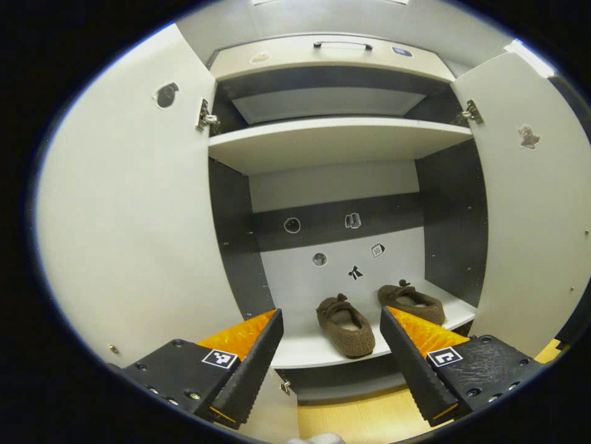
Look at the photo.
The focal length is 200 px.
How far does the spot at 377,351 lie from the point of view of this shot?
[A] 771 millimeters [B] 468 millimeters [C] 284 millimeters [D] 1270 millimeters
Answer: C
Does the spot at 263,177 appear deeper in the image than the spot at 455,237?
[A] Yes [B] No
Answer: A
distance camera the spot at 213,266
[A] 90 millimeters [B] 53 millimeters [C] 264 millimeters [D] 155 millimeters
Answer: C
